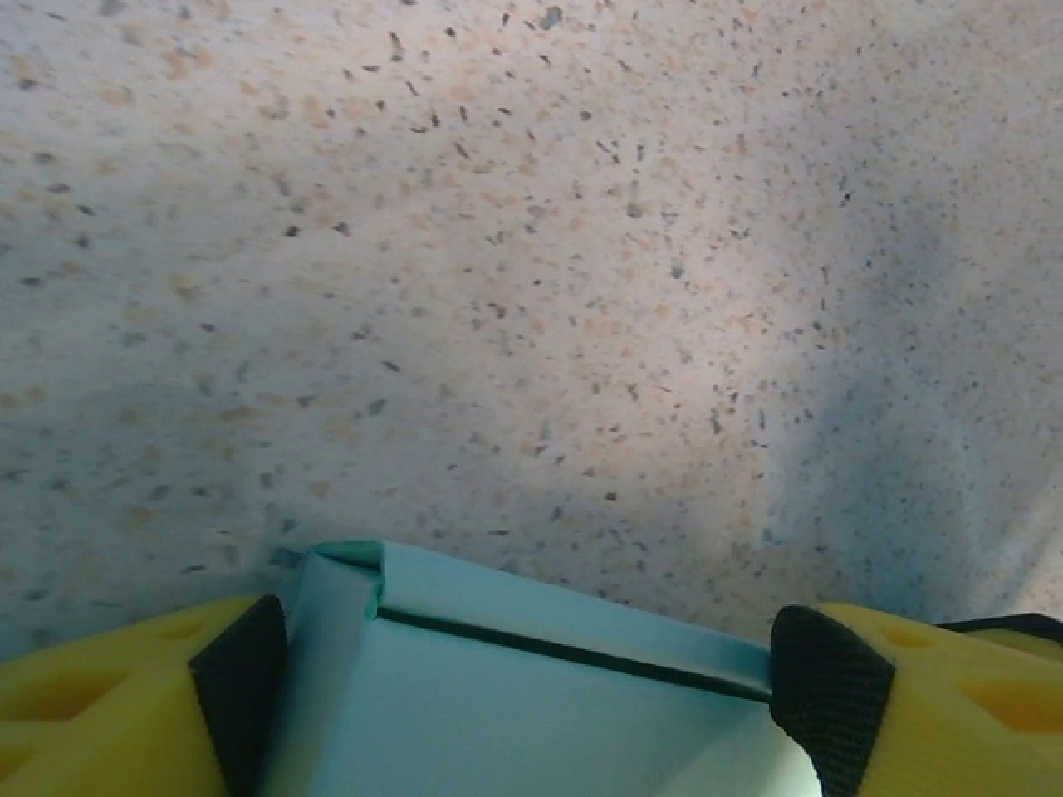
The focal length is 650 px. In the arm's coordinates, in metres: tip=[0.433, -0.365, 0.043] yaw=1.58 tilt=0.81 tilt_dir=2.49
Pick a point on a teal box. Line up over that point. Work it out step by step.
Teal box: pixel (449, 676)
Where the gripper would land: (540, 635)
Offset right in the picture ≈ -0.017 m
Offset up in the picture ≈ -0.002 m
Picture right, in the arm's axes = (cos(yaw), sin(yaw)) = (cos(1.58), sin(1.58)) = (-0.009, 1.000)
Picture up, in the arm's axes = (-sin(yaw), cos(yaw)) = (-1.000, -0.009)
Move = offset right × picture right + offset up × picture up = -0.017 × (-0.009, 1.000) + (-0.002) × (-1.000, -0.009) = (0.002, -0.017) m
New position = tip + move = (0.433, -0.365) + (0.002, -0.017) = (0.435, -0.382) m
Distance to move = √(0.002² + (-0.017)²) = 0.017 m
Already lined up (within 0.02 m)? 0.017 < 0.02, so yes
